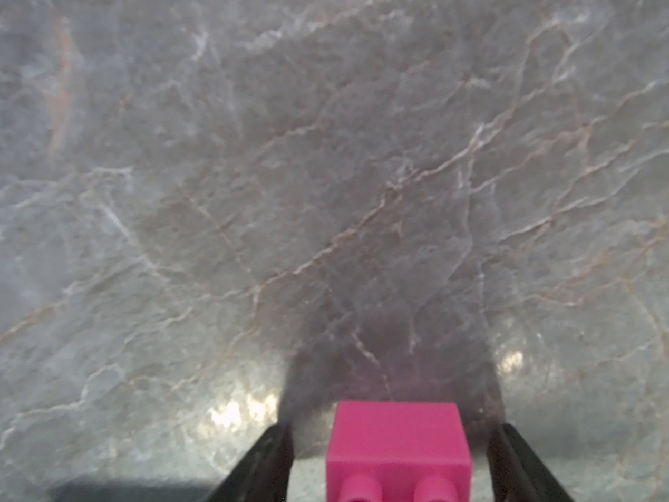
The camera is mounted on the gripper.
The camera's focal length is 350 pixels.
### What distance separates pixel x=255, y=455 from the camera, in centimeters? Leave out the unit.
8.6

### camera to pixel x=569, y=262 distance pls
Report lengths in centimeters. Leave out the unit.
7.7

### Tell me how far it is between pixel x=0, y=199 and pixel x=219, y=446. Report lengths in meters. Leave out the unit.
0.076

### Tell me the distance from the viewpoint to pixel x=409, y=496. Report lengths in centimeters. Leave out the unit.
7.5

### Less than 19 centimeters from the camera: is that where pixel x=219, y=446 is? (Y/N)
Y

